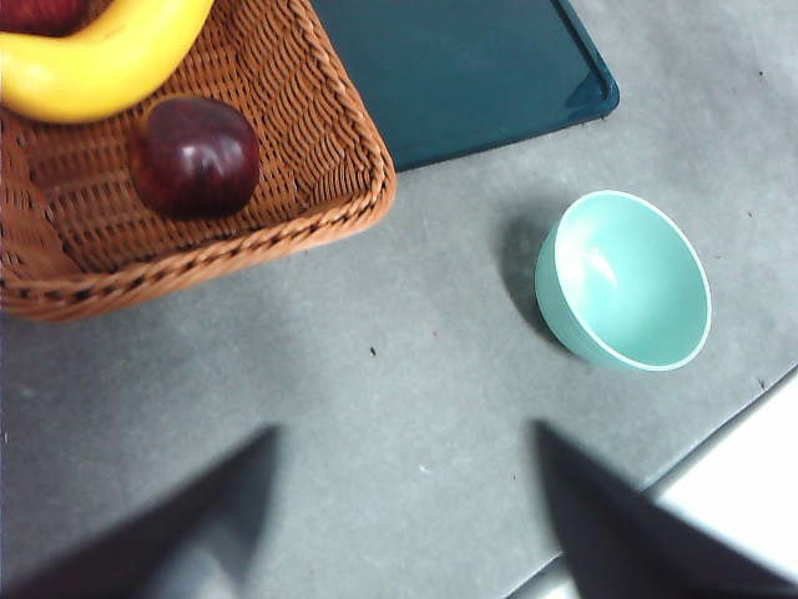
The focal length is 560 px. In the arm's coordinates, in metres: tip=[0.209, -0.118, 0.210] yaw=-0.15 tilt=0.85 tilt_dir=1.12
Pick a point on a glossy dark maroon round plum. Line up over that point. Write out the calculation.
Glossy dark maroon round plum: pixel (195, 156)
Spot straight below the gripper: (288, 514)
Offset right in the picture ≈ -0.067 m
Offset up in the picture ≈ 0.148 m
Picture right, in the arm's axes = (cos(yaw), sin(yaw)) = (cos(-0.15), sin(-0.15)) = (0.989, -0.149)
Picture up, in the arm's axes = (-sin(yaw), cos(yaw)) = (0.149, 0.989)
Move = offset right * picture right + offset up * picture up = -0.067 * (0.989, -0.149) + 0.148 * (0.149, 0.989) = (-0.044, 0.156) m
Target = tip + move = (0.209, -0.118) + (-0.044, 0.156) = (0.165, 0.038) m
Distance to move = sqrt((-0.044)^2 + 0.156^2) = 0.162 m
Already lined up (within 0.02 m)? 0.162 >= 0.02, so no
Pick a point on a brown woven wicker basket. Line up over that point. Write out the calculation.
Brown woven wicker basket: pixel (301, 232)
Spot straight below the gripper: (288, 514)
Offset right in the picture ≈ -0.015 m, ignoring height (the point only appears right of the landing spot because of the viewpoint)
Offset up in the picture ≈ 0.120 m
Picture right, in the arm's axes = (cos(yaw), sin(yaw)) = (cos(-0.15), sin(-0.15)) = (0.989, -0.149)
Picture up, in the arm's axes = (-sin(yaw), cos(yaw)) = (0.149, 0.989)
Move = offset right * picture right + offset up * picture up = -0.015 * (0.989, -0.149) + 0.120 * (0.149, 0.989) = (0.003, 0.121) m
Target = tip + move = (0.209, -0.118) + (0.003, 0.121) = (0.212, 0.003) m
Distance to move = sqrt(0.003^2 + 0.121^2) = 0.121 m
Already lined up (within 0.02 m)? 0.121 >= 0.02, so no
